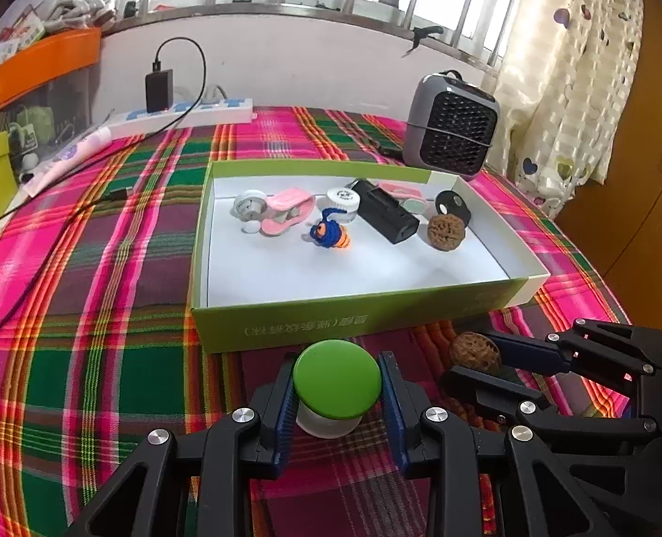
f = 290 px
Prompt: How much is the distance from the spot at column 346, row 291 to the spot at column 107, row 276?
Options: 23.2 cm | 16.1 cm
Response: 16.1 cm

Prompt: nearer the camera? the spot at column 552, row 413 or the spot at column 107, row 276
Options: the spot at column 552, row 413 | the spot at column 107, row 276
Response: the spot at column 552, row 413

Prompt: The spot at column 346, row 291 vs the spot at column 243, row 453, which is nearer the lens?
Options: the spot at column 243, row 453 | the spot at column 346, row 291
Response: the spot at column 243, row 453

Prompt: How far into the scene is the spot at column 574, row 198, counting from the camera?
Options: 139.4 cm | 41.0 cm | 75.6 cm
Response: 75.6 cm

